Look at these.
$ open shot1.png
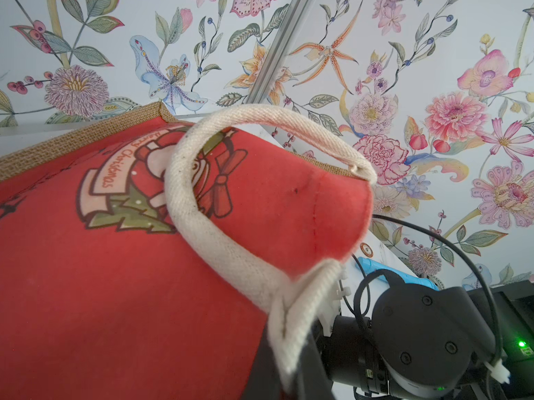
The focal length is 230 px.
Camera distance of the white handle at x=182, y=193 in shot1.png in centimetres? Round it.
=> approximately 13 cm
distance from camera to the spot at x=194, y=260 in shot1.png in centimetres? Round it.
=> approximately 12 cm
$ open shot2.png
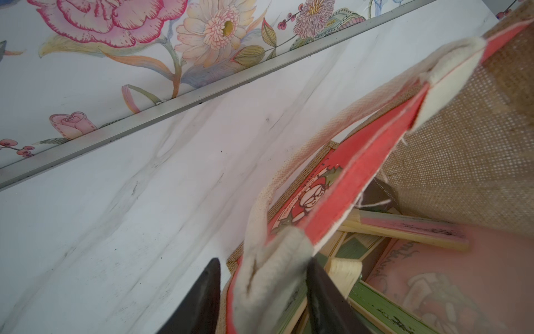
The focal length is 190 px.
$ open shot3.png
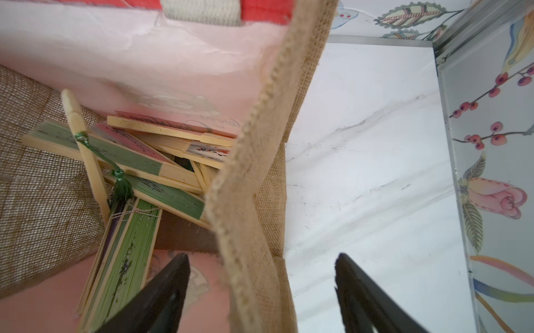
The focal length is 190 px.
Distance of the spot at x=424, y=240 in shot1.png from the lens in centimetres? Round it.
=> approximately 63 cm
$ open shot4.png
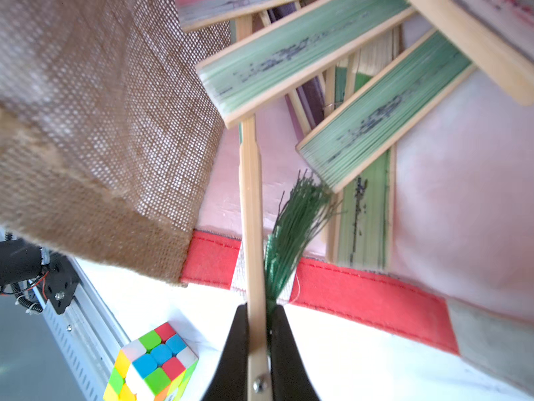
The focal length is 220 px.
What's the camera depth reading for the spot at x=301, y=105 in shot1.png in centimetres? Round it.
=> approximately 70 cm
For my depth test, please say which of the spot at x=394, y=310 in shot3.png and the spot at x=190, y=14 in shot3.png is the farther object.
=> the spot at x=190, y=14 in shot3.png
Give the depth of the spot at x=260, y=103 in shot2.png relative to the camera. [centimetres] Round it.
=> approximately 34 cm
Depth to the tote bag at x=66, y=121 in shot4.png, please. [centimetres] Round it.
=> approximately 8 cm
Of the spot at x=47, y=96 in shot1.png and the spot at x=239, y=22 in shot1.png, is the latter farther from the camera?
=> yep
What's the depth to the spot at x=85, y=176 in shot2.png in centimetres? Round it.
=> approximately 29 cm
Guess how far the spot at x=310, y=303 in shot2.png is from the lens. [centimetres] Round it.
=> approximately 9 cm
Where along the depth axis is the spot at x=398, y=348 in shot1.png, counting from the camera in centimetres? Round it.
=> approximately 14 cm
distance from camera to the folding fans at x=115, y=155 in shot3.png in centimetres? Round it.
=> approximately 18 cm
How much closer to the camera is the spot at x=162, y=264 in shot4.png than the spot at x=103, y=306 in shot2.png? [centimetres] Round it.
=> 13 cm
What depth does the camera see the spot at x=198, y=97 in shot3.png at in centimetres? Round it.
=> approximately 15 cm
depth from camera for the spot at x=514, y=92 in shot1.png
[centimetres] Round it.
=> approximately 44 cm
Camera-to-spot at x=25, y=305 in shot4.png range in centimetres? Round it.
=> approximately 39 cm
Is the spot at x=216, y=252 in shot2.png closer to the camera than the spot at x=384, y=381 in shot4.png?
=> nope
